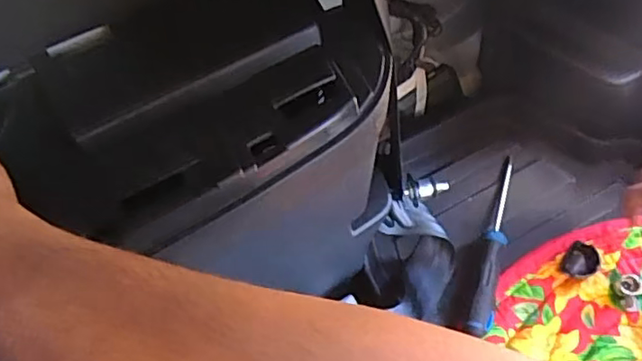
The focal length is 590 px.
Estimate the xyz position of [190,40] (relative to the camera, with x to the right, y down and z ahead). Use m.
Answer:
(-0.073, -0.078, 0.327)

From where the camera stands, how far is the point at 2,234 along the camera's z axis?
0.21 meters

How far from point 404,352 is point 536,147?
1.822 feet

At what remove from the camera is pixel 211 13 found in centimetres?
32.2

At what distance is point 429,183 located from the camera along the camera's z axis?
57.3 cm

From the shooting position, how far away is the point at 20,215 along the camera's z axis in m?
0.23

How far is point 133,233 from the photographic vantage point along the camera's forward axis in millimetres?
281

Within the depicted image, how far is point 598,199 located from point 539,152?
0.08 m

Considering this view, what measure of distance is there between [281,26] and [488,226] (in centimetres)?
39.5

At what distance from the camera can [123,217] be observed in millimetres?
282

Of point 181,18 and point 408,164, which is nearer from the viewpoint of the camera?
point 181,18

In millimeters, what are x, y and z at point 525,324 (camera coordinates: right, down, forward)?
(208, 146, 594)

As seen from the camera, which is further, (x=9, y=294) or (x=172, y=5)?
(x=172, y=5)

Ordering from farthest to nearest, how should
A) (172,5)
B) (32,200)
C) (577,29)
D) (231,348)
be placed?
(577,29) → (172,5) → (32,200) → (231,348)

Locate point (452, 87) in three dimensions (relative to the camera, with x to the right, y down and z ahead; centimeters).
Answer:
(15.9, -11.3, 70.5)

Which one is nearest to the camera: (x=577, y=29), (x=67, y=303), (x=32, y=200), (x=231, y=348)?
(x=231, y=348)

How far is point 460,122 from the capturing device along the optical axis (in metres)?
0.67

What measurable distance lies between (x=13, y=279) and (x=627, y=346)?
0.56 meters

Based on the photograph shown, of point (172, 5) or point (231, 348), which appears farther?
point (172, 5)

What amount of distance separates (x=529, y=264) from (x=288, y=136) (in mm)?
415

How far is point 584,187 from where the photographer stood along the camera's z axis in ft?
2.17

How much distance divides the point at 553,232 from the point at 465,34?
28.3 centimetres

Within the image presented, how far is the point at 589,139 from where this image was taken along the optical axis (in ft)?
2.11
